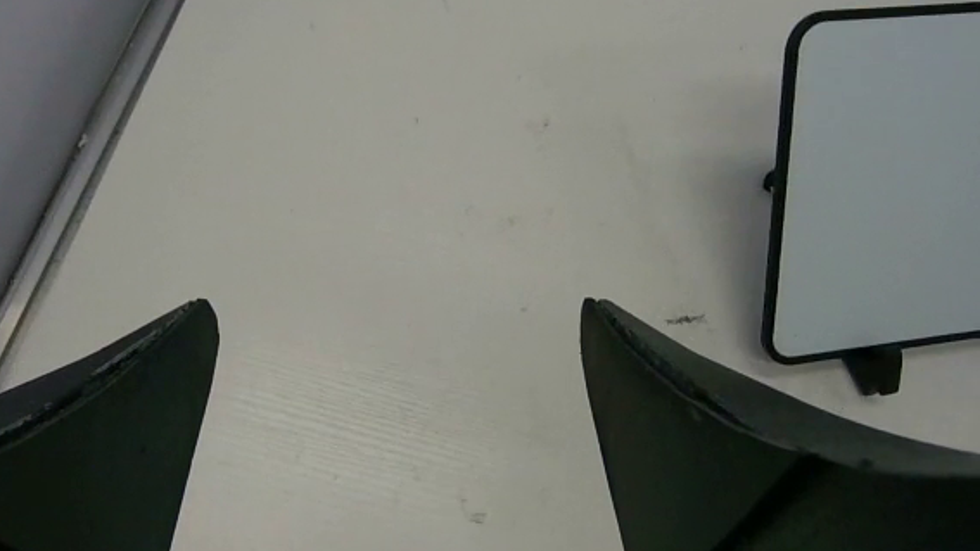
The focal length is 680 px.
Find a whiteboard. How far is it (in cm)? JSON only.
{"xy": [873, 254], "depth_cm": 41.9}
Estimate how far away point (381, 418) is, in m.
0.406
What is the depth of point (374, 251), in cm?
44.9
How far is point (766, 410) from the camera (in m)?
0.086
